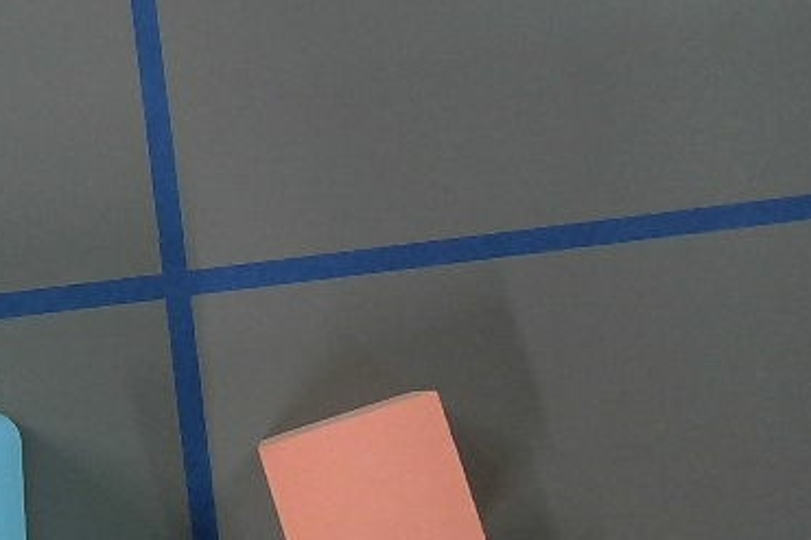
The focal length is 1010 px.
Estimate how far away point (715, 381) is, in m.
0.399
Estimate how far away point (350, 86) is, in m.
0.410
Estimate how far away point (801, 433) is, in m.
0.397
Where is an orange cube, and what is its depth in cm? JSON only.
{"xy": [381, 523], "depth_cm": 33.5}
